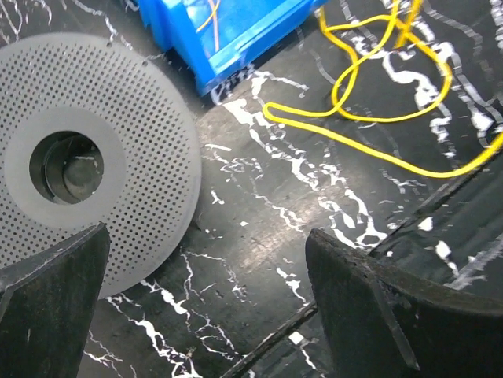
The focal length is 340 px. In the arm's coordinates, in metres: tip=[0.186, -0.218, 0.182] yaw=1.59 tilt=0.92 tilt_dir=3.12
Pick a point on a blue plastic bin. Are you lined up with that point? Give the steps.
Blue plastic bin: at (173, 24)
Where the gripper would land if lowered vertically: (198, 218)
Offset right in the picture ≈ -0.017 m
Offset up in the picture ≈ 0.130 m
Picture right, in the arm's axes = (cos(yaw), sin(yaw)) = (cos(1.59), sin(1.59)) = (-0.019, 1.000)
Picture up, in the arm's axes = (-sin(yaw), cos(yaw)) = (-1.000, -0.019)
Move = offset right * picture right + offset up * picture up = -0.017 * (-0.019, 1.000) + 0.130 * (-1.000, -0.019) = (-0.130, -0.019) m
Target = tip + move = (0.186, -0.218) + (-0.130, -0.019) = (0.056, -0.237) m
Length of the move = sqrt((-0.130)^2 + (-0.019)^2) = 0.131 m
Lined up (within 0.02 m)? 0.131 >= 0.02, so no
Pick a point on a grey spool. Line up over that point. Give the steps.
Grey spool: at (64, 87)
Where the gripper would land if lowered vertically: (198, 218)
Offset right in the picture ≈ -0.099 m
Offset up in the picture ≈ 0.099 m
Picture right, in the arm's axes = (cos(yaw), sin(yaw)) = (cos(1.59), sin(1.59)) = (-0.019, 1.000)
Picture up, in the arm's axes = (-sin(yaw), cos(yaw)) = (-1.000, -0.019)
Move = offset right * picture right + offset up * picture up = -0.099 * (-0.019, 1.000) + 0.099 * (-1.000, -0.019) = (-0.097, -0.101) m
Target = tip + move = (0.186, -0.218) + (-0.097, -0.101) = (0.089, -0.319) m
Length of the move = sqrt((-0.097)^2 + (-0.101)^2) = 0.140 m
Lined up before moving (within 0.02 m)? 0.140 >= 0.02, so no
